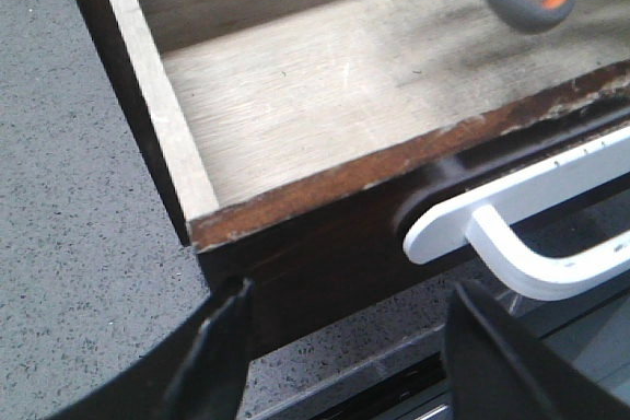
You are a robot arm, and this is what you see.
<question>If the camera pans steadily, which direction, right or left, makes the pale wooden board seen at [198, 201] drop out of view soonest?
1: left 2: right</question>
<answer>2: right</answer>
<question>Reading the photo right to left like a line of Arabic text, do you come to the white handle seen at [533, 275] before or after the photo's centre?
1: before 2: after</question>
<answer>1: before</answer>
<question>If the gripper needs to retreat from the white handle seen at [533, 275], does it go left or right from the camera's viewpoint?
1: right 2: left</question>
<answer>2: left</answer>
